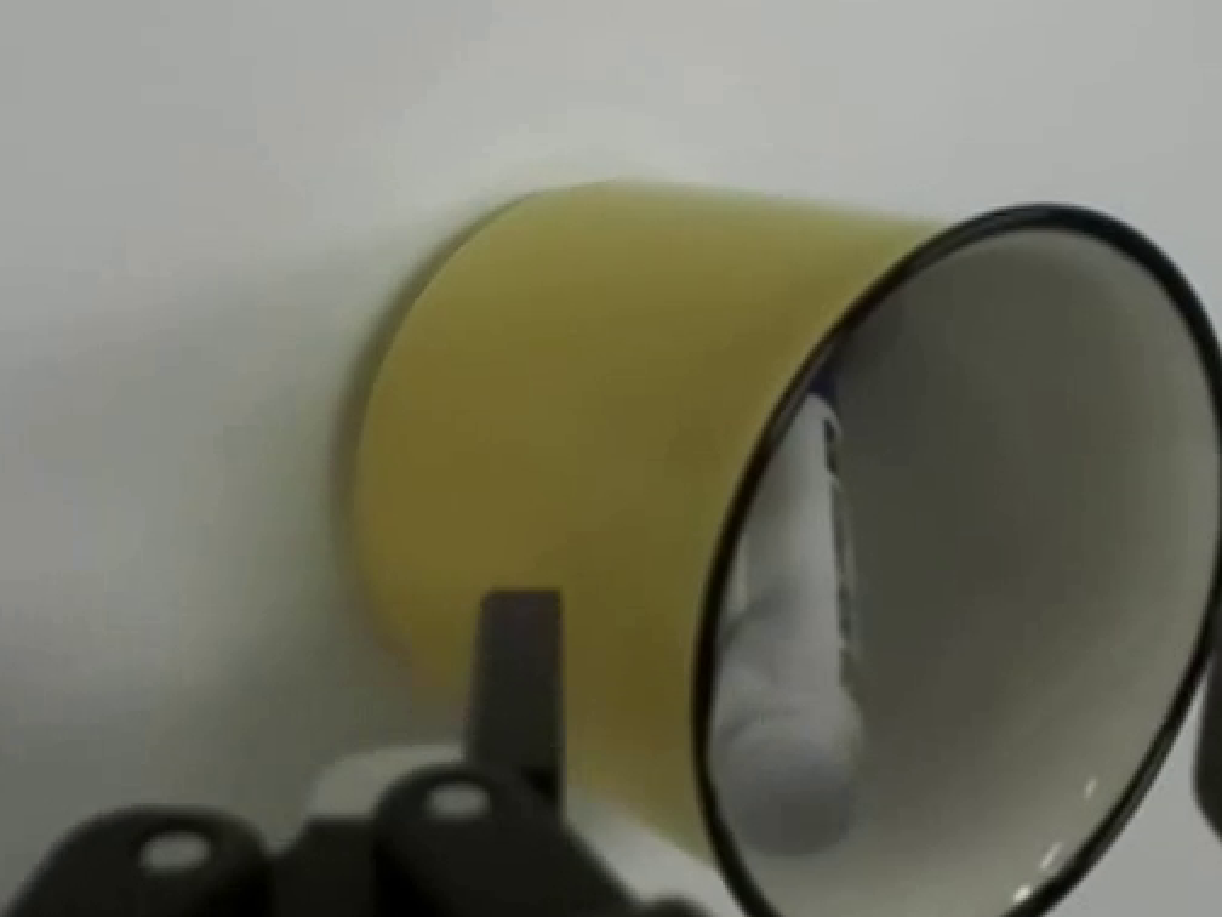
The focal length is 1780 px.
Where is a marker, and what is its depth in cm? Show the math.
Location: (791, 629)
Edges: (718, 622), (844, 622)
Apparent span = 844 − 718 = 126 px
Actual span ≈ 1.3 cm
Distance from the camera = focal length × actual span ÷ apparent span = 1780 × 1.3 ÷ 126 = 18.4 cm
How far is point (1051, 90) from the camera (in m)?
0.325
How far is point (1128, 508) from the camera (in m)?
0.242
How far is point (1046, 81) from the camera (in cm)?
32.4
